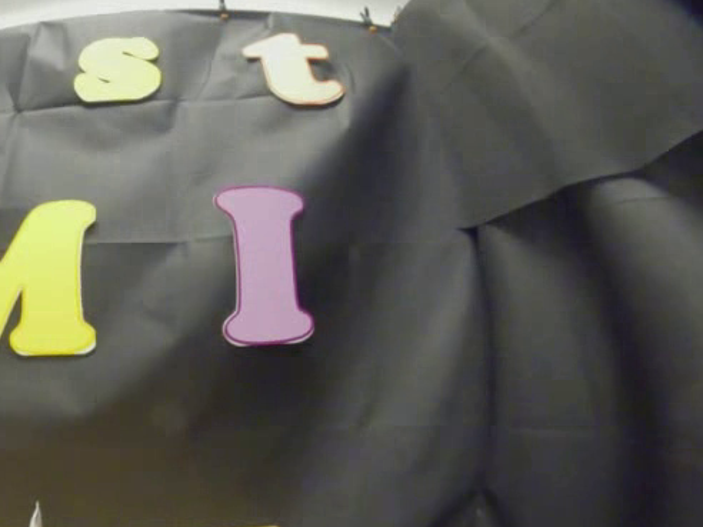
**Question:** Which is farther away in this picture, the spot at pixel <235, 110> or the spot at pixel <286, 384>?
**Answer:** the spot at pixel <235, 110>

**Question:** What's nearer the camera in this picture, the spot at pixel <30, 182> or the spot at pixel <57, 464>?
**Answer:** the spot at pixel <57, 464>

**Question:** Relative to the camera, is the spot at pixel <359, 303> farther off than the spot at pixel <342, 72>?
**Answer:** no

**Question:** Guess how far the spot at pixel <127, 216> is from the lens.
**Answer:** 0.729 m

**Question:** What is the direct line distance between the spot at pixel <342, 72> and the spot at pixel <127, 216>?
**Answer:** 0.623 m

